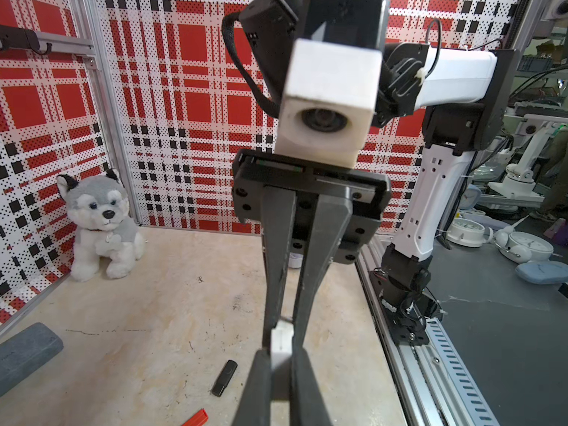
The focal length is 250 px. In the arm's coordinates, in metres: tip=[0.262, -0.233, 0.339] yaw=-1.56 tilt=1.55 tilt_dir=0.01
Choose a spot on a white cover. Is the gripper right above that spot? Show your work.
White cover: at (281, 344)
Spot straight below the gripper: (279, 362)
Gap right in the image ≈ 0.000 m
Gap up in the image ≈ 0.002 m
Image right, in the arm's axes = (cos(yaw), sin(yaw)) = (cos(-1.56), sin(-1.56)) = (0.011, -1.000)
Image up, in the arm's axes = (-sin(yaw), cos(yaw)) = (1.000, 0.011)
Move = gap right * image right + gap up * image up = 0.000 * (0.011, -1.000) + 0.002 * (1.000, 0.011) = (0.002, 0.000) m
Goal = tip + move = (0.262, -0.233) + (0.002, 0.000) = (0.264, -0.233) m
Length of the move = sqrt(0.002^2 + 0.000^2) = 0.002 m
Lined up (within 0.02 m)? 0.002 < 0.02, so yes
